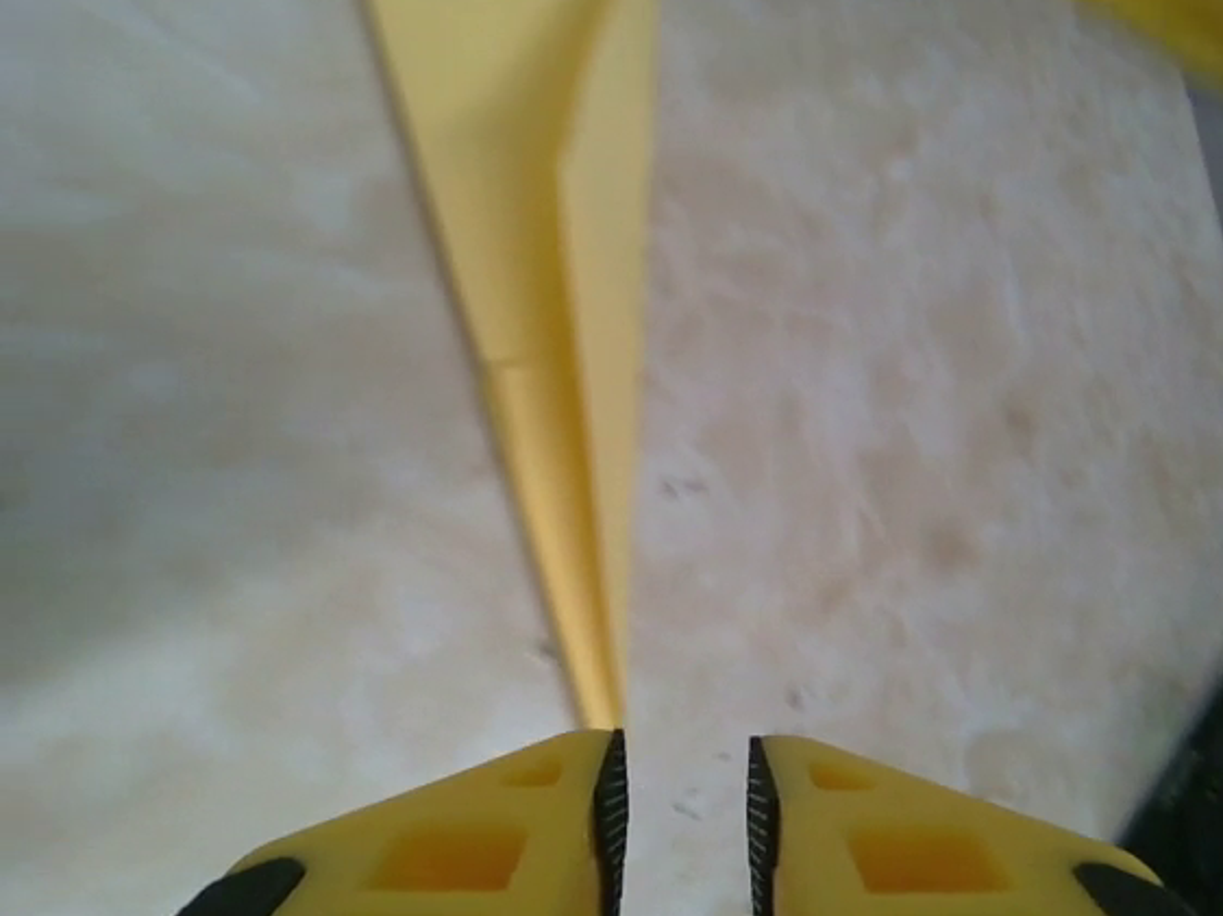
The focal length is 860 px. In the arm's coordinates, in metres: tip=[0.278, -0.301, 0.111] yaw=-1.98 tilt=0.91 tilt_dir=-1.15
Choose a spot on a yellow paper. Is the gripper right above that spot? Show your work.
Yellow paper: at (514, 35)
Where the gripper would land: (363, 696)
Gap right in the image: about 0.024 m
Gap up in the image: about 0.151 m
Image right, in the arm's axes = (cos(yaw), sin(yaw)) = (cos(-1.98), sin(-1.98)) = (-0.398, -0.917)
Image up, in the arm's axes = (-sin(yaw), cos(yaw)) = (0.917, -0.398)
Move = gap right * image right + gap up * image up = 0.024 * (-0.398, -0.917) + 0.151 * (0.917, -0.398) = (0.129, -0.082) m
Target = tip + move = (0.278, -0.301) + (0.129, -0.082) = (0.407, -0.383) m
Length of the move = sqrt(0.129^2 + (-0.082)^2) = 0.153 m
Lined up (within 0.02 m)? 0.153 >= 0.02, so no
